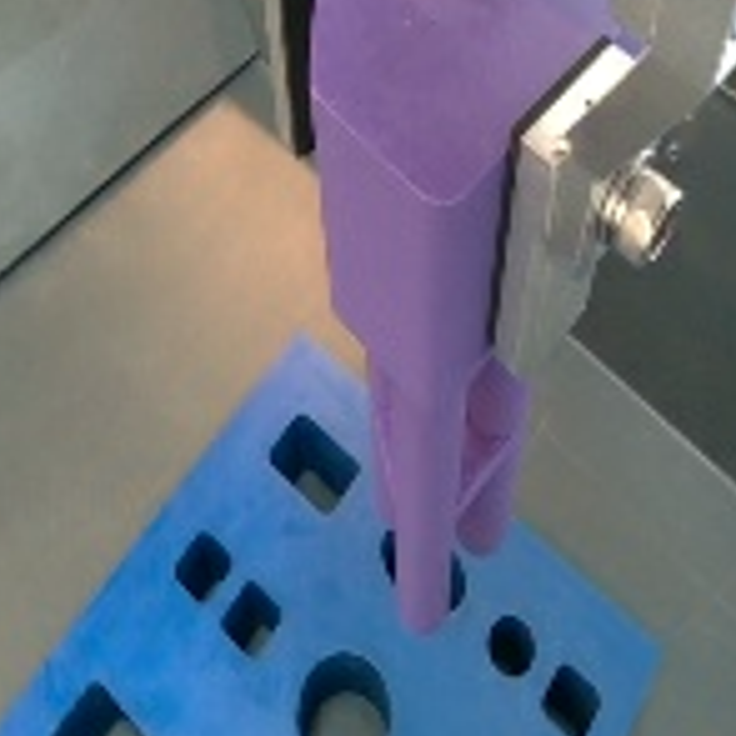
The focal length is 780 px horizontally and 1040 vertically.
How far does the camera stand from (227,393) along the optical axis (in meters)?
0.486

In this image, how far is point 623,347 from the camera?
479 mm

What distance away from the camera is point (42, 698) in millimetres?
361

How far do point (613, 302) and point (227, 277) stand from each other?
248 millimetres

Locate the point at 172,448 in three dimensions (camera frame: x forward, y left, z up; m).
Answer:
(0.471, 0.117, -0.036)

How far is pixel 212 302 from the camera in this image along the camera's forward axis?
1.688 ft

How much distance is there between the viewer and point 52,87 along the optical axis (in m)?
0.533

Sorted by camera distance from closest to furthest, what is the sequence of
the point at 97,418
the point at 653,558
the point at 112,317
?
the point at 653,558
the point at 97,418
the point at 112,317

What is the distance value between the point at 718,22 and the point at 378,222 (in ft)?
0.174

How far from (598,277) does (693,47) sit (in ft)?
1.296

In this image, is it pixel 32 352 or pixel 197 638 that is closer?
pixel 197 638

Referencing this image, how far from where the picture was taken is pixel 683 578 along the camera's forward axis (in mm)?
434

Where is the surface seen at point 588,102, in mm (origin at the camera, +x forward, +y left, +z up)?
(107, -31, 28)

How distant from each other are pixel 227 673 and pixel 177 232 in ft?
0.839

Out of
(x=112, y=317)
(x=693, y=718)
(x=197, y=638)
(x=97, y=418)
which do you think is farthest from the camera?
(x=112, y=317)

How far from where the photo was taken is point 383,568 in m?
0.386

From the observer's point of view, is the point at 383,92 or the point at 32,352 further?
the point at 32,352

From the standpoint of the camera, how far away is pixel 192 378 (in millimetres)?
491

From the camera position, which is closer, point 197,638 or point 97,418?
point 197,638

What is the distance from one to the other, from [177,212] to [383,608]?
27.6 centimetres

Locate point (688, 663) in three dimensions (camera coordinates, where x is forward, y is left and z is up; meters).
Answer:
(0.414, -0.172, -0.119)

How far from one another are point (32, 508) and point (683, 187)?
1.277ft

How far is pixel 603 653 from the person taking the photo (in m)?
0.368
